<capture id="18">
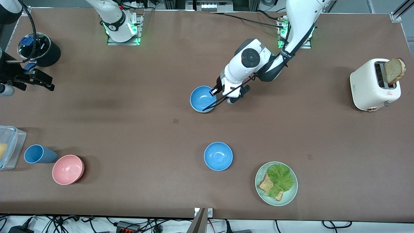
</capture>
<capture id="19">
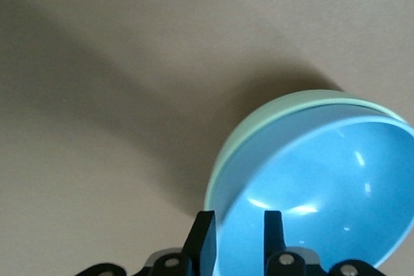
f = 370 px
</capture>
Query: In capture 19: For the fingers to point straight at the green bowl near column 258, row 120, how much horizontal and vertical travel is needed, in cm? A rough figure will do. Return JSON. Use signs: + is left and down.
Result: {"left_cm": -1, "down_cm": -5}
